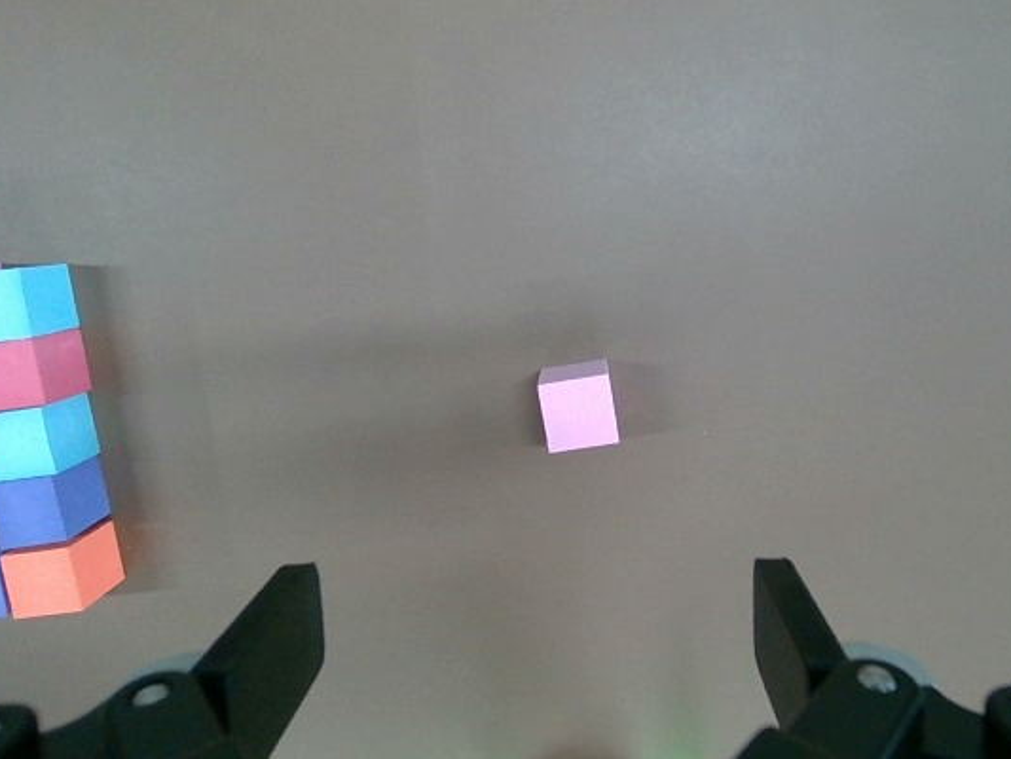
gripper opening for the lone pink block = 2.4 inches
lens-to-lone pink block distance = 24.0 inches
